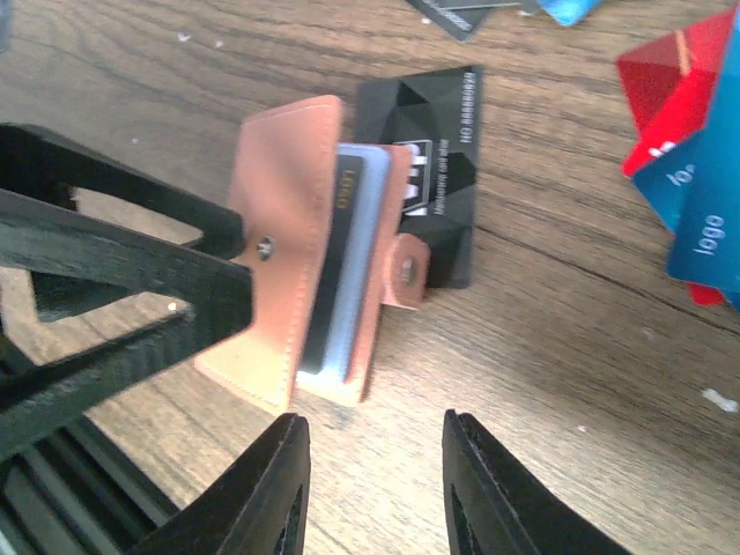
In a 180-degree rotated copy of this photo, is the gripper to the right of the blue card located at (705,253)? yes
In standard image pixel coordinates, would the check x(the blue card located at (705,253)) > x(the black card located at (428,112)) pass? yes
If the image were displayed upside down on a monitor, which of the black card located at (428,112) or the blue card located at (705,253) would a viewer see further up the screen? the blue card
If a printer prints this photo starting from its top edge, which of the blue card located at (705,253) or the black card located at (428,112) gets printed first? the black card
